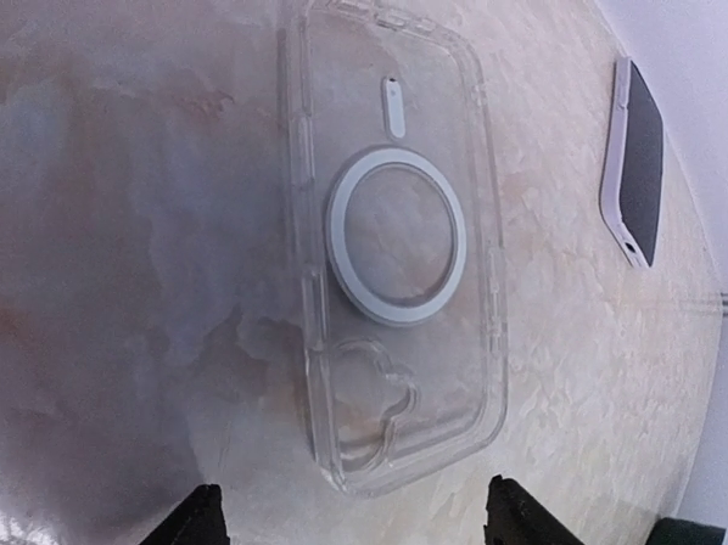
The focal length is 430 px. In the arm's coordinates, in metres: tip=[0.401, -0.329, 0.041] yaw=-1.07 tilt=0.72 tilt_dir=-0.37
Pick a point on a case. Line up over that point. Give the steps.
Case: at (388, 112)
Where the gripper would land: (302, 468)
Error right in the picture ≈ 0.033 m
Error up in the picture ≈ 0.108 m
Picture right, in the arm's axes = (cos(yaw), sin(yaw)) = (cos(-1.07), sin(-1.07)) = (0.480, -0.877)
Picture up, in the arm's axes = (-sin(yaw), cos(yaw)) = (0.877, 0.480)
Move = error right × picture right + error up × picture up = 0.033 × (0.480, -0.877) + 0.108 × (0.877, 0.480) = (0.111, 0.023) m
Goal = tip + move = (0.401, -0.329) + (0.111, 0.023) = (0.512, -0.306) m
Distance to move = √(0.111² + 0.023²) = 0.113 m
Already lined up (within 0.02 m)? 0.113 ≥ 0.02, so no
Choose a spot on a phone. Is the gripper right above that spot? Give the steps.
Phone: at (632, 187)
Where the gripper would land: (302, 468)
Error right in the picture ≈ 0.211 m
Error up in the picture ≈ 0.108 m
Picture right, in the arm's axes = (cos(yaw), sin(yaw)) = (cos(-1.07), sin(-1.07)) = (0.480, -0.877)
Picture up, in the arm's axes = (-sin(yaw), cos(yaw)) = (0.877, 0.480)
Move = error right × picture right + error up × picture up = 0.211 × (0.480, -0.877) + 0.108 × (0.877, 0.480) = (0.196, -0.133) m
Goal = tip + move = (0.401, -0.329) + (0.196, -0.133) = (0.597, -0.462) m
Distance to move = √(0.196² + (-0.133)²) = 0.237 m
Lined up (within 0.02 m)? 0.237 ≥ 0.02, so no
